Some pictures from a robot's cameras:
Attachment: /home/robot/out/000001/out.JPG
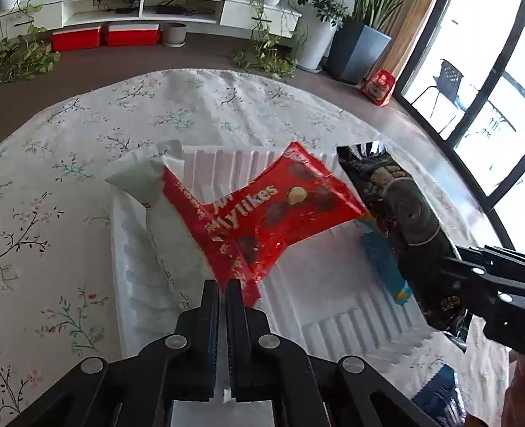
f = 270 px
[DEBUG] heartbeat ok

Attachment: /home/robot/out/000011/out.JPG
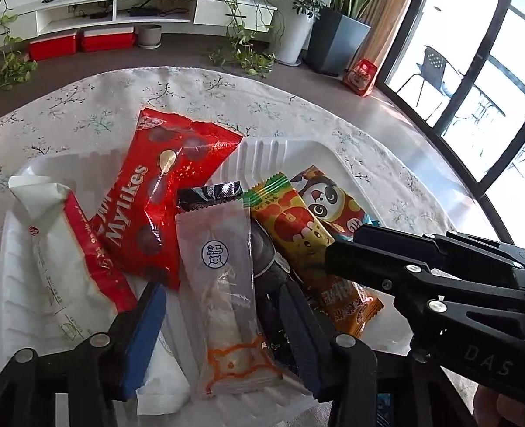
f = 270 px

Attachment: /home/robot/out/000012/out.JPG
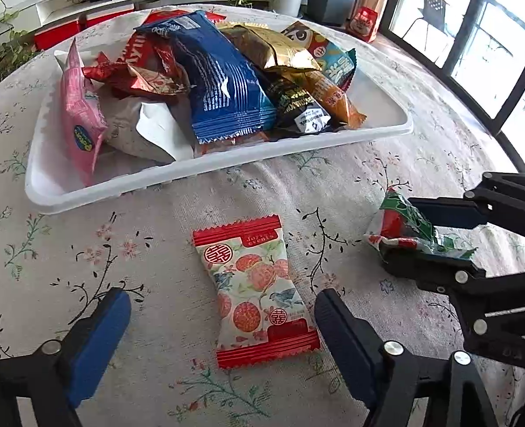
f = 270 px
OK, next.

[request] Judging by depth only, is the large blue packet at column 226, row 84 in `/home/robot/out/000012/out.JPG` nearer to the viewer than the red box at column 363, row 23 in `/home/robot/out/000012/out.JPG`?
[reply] Yep.
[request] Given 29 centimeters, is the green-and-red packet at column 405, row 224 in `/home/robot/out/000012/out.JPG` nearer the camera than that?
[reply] Yep.
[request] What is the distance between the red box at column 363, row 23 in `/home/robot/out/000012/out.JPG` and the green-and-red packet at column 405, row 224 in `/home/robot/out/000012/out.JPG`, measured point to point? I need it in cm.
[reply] ~221.4 centimeters
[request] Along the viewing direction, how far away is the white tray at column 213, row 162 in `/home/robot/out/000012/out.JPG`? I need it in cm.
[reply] It's roughly 13.5 centimeters from the lens.
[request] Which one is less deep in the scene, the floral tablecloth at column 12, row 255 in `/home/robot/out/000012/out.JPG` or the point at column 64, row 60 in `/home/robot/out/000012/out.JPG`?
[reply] The floral tablecloth at column 12, row 255 in `/home/robot/out/000012/out.JPG`, by the look of it.
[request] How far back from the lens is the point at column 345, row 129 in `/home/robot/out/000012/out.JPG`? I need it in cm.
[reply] About 18.0 centimeters from the camera.
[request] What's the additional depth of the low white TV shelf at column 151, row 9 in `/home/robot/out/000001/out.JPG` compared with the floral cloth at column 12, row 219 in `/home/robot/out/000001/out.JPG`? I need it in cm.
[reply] The low white TV shelf at column 151, row 9 in `/home/robot/out/000001/out.JPG` is farther by 115.4 centimeters.
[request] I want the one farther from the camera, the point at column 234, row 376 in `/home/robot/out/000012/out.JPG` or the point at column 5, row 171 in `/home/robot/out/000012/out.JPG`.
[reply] the point at column 5, row 171 in `/home/robot/out/000012/out.JPG`
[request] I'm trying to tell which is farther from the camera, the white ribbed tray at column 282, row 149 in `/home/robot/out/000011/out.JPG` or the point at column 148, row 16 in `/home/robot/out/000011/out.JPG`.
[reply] The point at column 148, row 16 in `/home/robot/out/000011/out.JPG` is farther.
